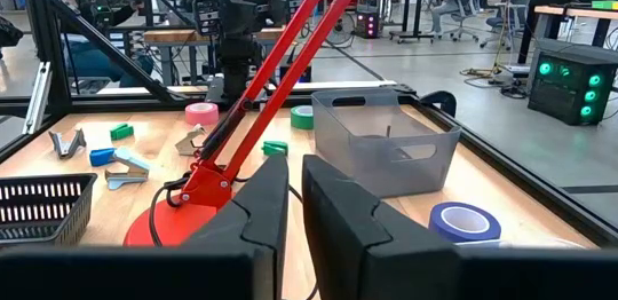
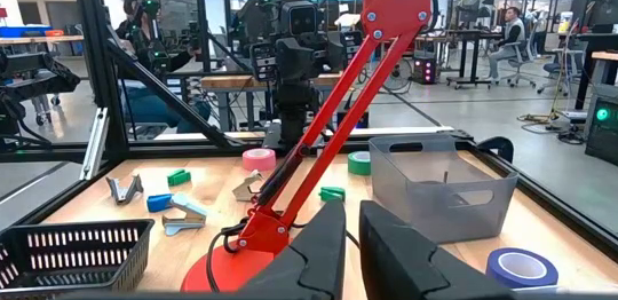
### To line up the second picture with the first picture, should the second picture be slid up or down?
up

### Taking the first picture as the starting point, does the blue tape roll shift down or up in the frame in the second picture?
down

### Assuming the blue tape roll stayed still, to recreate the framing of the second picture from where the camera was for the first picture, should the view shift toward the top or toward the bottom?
toward the top

